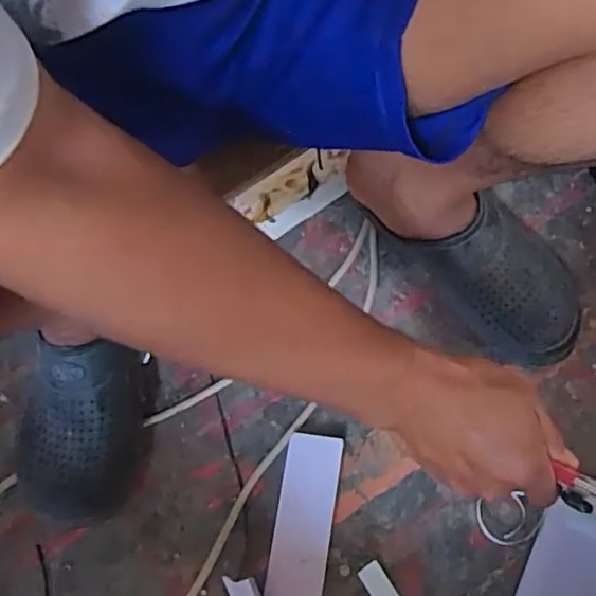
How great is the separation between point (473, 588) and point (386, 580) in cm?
7.7

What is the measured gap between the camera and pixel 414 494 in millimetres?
559

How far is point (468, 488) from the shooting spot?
0.409 m

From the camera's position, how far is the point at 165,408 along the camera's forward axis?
1.985ft

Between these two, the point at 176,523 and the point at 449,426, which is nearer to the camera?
the point at 449,426

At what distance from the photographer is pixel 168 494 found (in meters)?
0.570

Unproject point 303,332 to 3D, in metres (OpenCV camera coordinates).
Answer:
(0.003, 0.019, 0.351)

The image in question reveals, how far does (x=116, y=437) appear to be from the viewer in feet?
1.808

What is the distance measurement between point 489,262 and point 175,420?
0.319 metres

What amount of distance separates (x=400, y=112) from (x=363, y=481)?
12.73 inches

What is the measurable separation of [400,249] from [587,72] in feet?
1.067

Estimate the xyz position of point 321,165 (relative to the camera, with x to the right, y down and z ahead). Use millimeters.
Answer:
(23, -119, 604)

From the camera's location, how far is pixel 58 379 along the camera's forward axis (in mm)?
550

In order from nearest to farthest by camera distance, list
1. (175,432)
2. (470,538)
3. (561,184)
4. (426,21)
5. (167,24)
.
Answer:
(426,21), (167,24), (470,538), (175,432), (561,184)

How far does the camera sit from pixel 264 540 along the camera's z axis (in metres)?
0.545

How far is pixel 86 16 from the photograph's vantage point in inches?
12.46

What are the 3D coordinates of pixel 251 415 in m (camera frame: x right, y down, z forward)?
(-0.042, 0.109, 0.598)

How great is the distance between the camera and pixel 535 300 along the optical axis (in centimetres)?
56.4

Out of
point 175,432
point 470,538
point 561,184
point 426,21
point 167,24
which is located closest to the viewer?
point 426,21

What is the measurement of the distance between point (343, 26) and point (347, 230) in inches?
11.99

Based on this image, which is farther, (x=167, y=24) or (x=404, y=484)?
(x=404, y=484)

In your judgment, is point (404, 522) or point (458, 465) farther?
point (404, 522)

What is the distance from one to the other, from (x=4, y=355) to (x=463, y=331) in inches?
16.88
